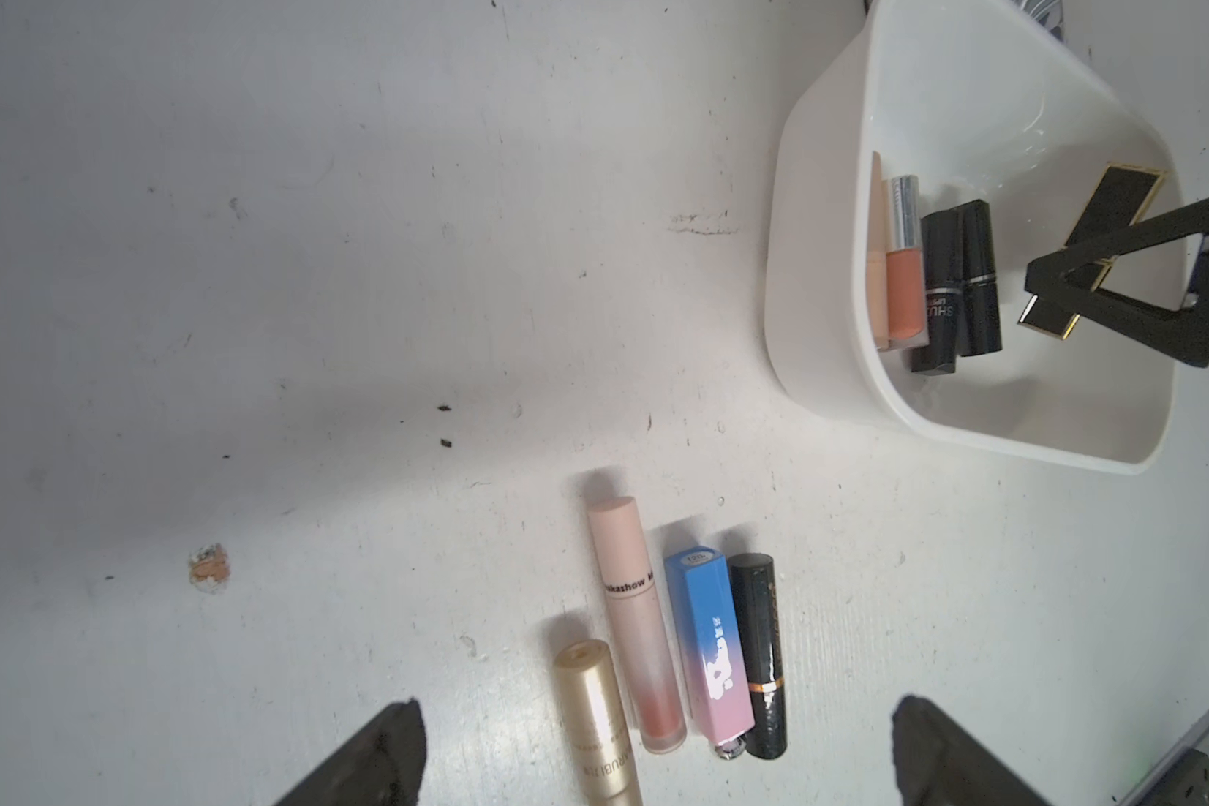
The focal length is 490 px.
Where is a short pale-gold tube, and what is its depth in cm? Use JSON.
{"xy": [584, 673], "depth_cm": 17.5}
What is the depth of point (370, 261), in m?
0.160
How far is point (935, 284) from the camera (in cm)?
25.7
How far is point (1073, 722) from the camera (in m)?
0.356
